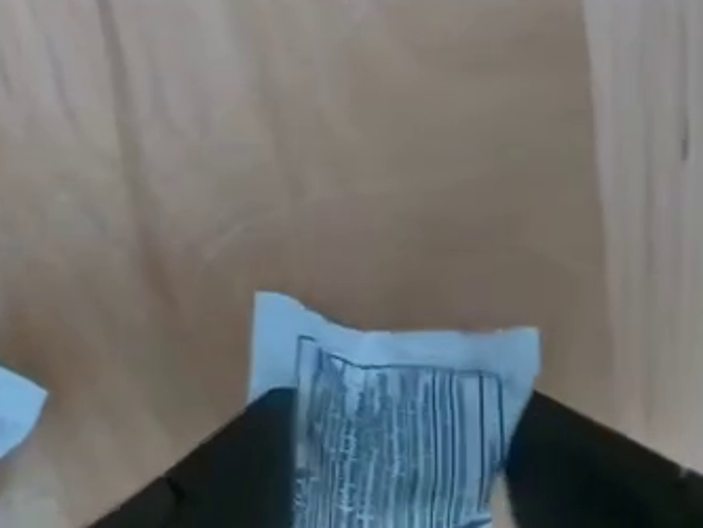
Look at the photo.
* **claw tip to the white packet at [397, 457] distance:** 1.3 centimeters
